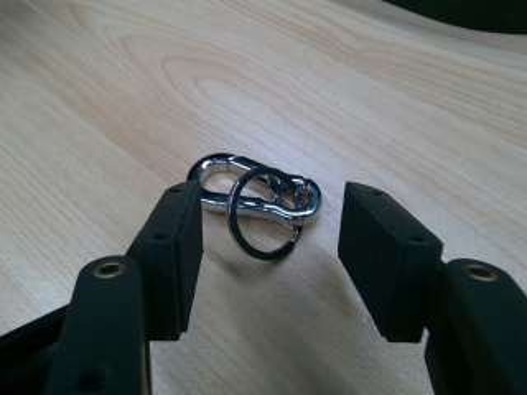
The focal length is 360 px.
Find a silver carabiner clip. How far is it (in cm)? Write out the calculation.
Position in the image: (284, 185)
Edges: (236, 241), (263, 165)
Span in pixels = sqrt((263 - 236)^2 + (241 - 165)^2) = 81 px
Actual span ≈ 2.8 cm
Distance = focal length * actual span / span in pixels = 360 * 2.8 / 81 = 12.4 cm
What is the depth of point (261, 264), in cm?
11.8
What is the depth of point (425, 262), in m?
0.07
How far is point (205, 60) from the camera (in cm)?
16.6
